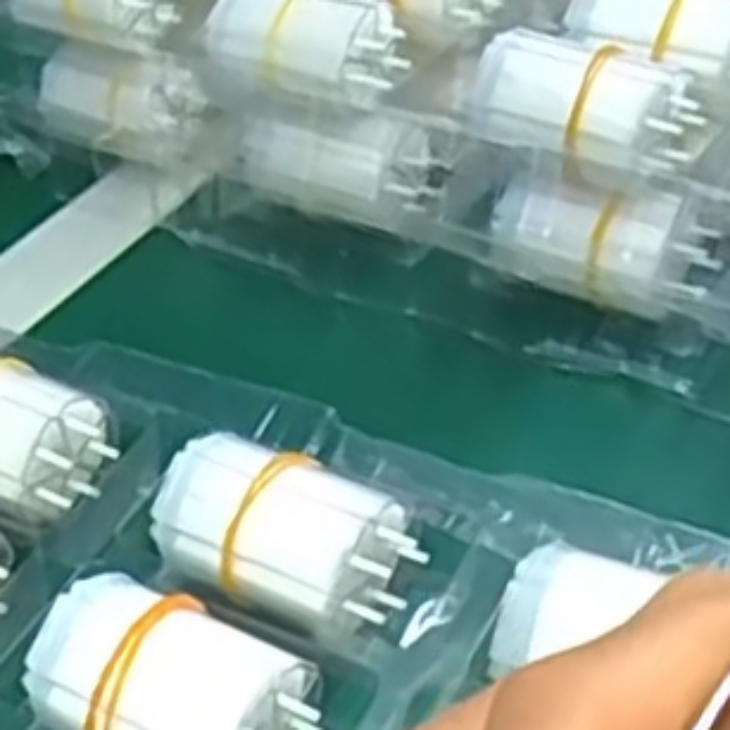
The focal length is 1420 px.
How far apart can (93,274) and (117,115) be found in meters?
0.06

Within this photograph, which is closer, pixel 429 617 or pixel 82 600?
pixel 82 600

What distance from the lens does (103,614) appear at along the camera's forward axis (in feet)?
1.05

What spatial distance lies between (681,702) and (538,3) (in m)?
0.43

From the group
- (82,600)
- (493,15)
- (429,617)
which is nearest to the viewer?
(82,600)

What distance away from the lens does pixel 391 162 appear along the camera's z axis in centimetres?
45.9

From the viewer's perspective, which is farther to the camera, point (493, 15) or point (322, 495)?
point (493, 15)

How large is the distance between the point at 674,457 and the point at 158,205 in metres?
0.20

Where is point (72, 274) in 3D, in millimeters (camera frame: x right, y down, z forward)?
(-103, -32, 496)

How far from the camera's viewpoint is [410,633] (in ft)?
1.15

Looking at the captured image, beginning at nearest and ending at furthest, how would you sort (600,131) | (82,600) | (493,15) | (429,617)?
(82,600), (429,617), (600,131), (493,15)

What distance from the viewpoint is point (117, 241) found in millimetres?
498

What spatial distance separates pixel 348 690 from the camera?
33.7 centimetres

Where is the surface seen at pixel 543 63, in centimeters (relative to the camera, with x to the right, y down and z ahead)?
(5.2, -8.8, 42.0)

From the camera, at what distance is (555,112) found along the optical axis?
1.375 feet

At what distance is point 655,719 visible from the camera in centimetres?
13.8

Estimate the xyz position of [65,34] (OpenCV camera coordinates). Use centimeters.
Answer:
(-10.8, -11.9, 50.8)

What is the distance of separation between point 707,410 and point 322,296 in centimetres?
12.9

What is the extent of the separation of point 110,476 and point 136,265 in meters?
0.13

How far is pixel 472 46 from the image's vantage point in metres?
0.48

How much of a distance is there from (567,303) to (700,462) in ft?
0.20

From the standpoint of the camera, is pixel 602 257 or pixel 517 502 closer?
pixel 517 502

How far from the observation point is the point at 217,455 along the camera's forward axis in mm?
357
